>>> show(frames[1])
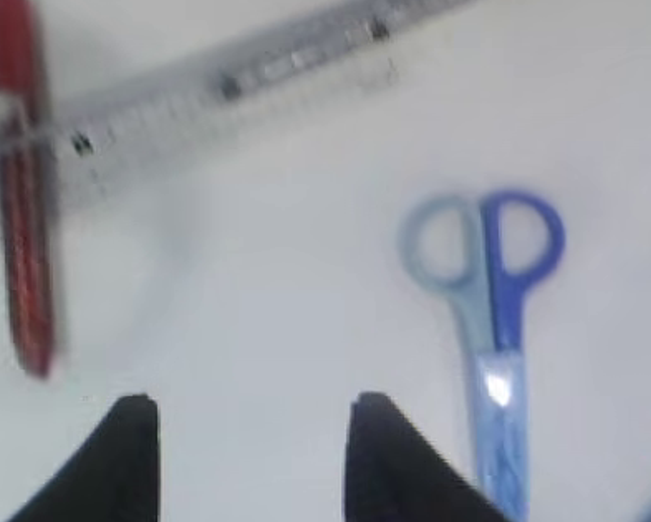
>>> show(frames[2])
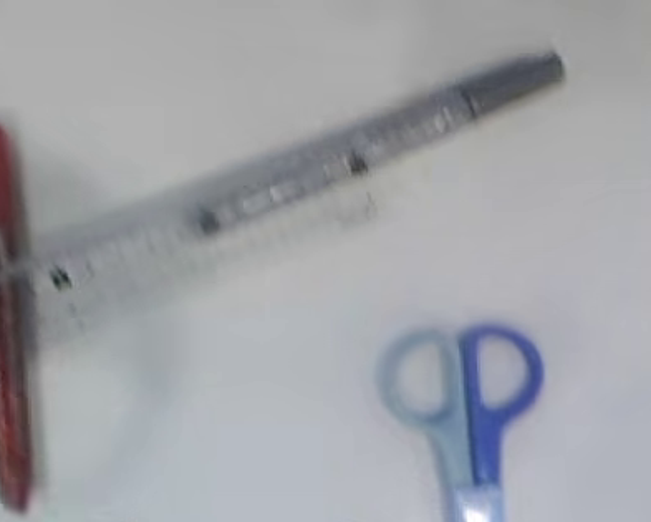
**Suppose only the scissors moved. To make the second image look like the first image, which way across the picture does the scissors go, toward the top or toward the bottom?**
toward the top

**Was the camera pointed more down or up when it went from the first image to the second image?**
up

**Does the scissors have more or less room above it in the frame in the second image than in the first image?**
more

